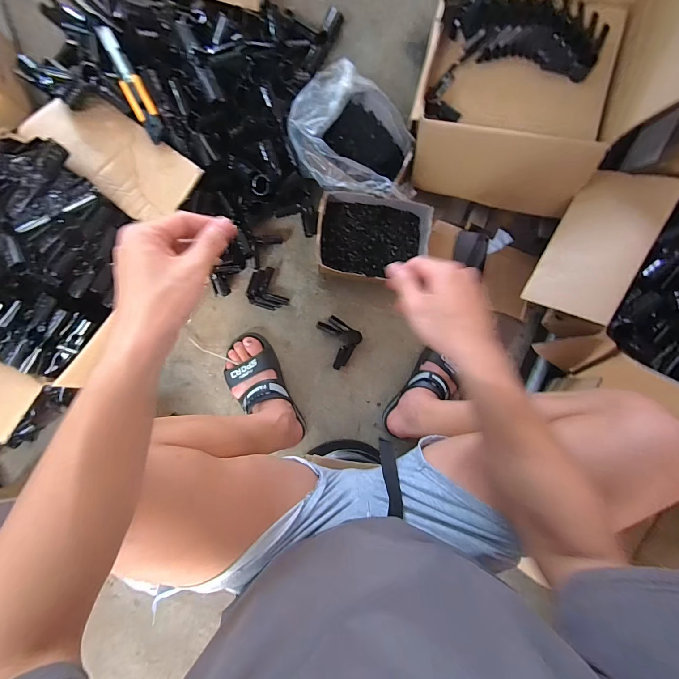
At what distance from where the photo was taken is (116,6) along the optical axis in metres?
0.583

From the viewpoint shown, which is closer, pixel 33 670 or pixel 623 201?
pixel 33 670

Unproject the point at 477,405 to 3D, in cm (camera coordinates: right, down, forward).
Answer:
(14.0, 6.6, 34.5)

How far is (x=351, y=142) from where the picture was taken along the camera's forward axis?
66.9 cm

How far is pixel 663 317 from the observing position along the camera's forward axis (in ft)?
1.711

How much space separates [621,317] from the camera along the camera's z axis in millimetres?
535

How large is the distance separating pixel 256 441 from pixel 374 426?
0.304 m

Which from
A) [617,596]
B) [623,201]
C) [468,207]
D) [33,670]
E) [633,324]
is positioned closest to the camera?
[33,670]

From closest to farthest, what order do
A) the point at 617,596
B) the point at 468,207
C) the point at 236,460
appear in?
the point at 617,596 < the point at 236,460 < the point at 468,207

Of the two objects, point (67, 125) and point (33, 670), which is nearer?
point (33, 670)

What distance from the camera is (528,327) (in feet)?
2.518

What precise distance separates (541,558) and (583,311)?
39.9cm

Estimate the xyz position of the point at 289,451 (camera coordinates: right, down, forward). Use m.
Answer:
(-0.106, 0.239, 0.727)

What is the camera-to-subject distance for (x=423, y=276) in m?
0.363

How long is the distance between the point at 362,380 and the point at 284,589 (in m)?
0.469

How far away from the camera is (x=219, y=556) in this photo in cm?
38.3

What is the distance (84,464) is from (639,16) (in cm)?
99.9

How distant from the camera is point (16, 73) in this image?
1.973 ft

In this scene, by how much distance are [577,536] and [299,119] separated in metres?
0.699

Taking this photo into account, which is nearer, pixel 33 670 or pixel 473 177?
pixel 33 670

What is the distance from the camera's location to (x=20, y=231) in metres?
0.510

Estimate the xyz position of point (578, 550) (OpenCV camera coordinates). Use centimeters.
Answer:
(21.2, 18.8, 30.3)

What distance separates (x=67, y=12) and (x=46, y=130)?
0.844 ft
